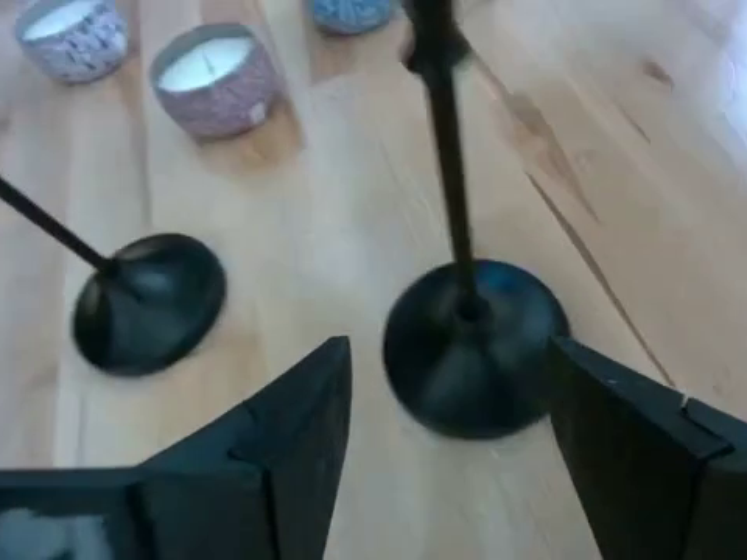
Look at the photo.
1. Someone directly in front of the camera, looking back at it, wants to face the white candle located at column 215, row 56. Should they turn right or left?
right
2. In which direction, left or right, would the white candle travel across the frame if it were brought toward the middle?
right
